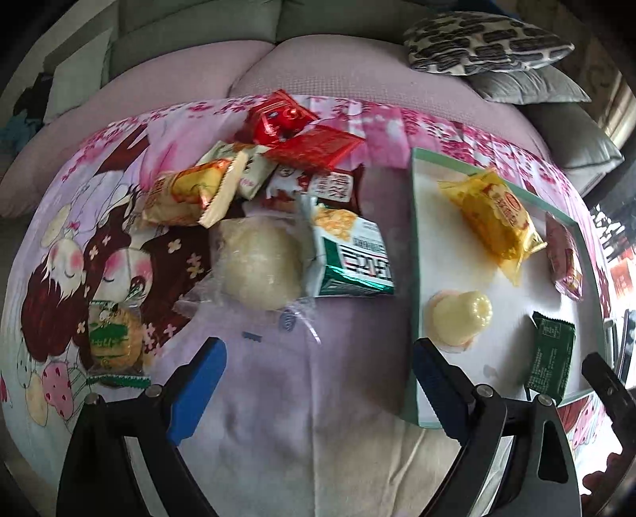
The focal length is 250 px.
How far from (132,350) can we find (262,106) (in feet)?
0.767

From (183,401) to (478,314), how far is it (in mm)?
158

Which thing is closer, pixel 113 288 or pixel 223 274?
pixel 223 274

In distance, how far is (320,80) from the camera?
0.310 metres

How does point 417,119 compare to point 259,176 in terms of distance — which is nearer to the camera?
point 259,176

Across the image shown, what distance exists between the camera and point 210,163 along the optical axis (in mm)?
155

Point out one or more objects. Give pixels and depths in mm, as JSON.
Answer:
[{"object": "brown-and-white packet", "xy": [318, 187], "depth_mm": 176}, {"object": "green-edged wrapper", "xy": [113, 342], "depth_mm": 124}, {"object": "orange-and-cream packet", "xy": [191, 195], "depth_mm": 146}, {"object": "green-and-white packet", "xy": [354, 255], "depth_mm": 139}]

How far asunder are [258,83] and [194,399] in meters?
0.455

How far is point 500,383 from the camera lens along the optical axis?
0.459ft

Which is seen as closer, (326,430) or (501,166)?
(326,430)

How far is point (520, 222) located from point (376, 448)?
0.203m

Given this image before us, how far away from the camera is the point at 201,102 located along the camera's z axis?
0.276 metres

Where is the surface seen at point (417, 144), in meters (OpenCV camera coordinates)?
(0.119, -0.152, 0.242)

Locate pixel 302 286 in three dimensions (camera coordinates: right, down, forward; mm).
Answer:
(-8, 7, 126)

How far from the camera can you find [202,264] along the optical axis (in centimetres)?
17.1

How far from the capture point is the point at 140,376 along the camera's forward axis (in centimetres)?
13.2

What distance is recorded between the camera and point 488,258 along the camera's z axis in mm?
183

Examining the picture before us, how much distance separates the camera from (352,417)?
0.135 meters
